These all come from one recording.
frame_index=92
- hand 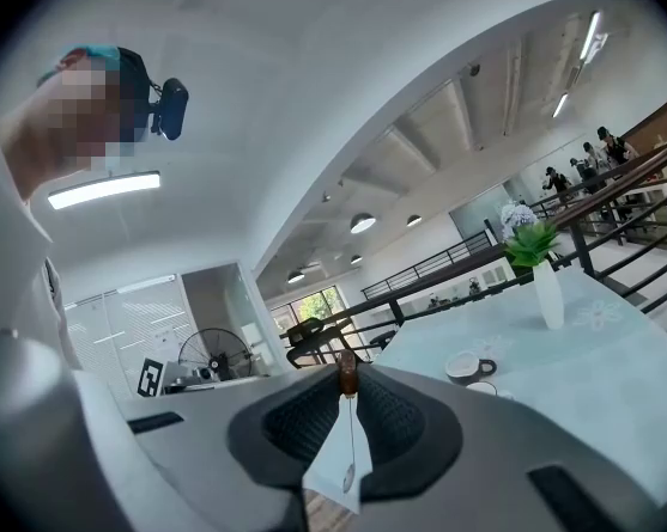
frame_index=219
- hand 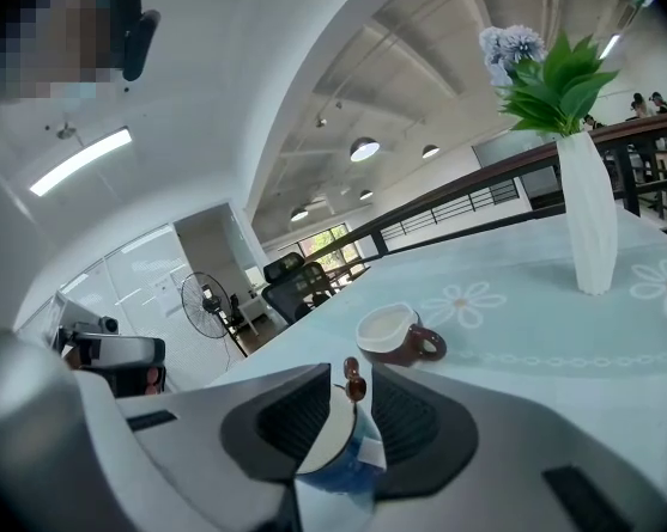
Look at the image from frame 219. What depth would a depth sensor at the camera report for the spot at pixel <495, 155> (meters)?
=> 3.99m.
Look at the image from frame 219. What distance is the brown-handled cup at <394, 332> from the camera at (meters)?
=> 0.21m.
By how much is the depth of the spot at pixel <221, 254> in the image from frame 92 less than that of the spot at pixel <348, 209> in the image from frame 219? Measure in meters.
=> 3.57m.
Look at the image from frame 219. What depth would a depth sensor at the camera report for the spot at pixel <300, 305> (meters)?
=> 1.34m.
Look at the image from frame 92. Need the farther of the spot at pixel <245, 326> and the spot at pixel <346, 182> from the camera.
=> The spot at pixel <346, 182>.
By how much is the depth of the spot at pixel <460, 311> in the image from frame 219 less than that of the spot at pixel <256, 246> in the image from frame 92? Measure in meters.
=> 2.46m.
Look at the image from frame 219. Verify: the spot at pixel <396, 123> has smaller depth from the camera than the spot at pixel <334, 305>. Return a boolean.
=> False
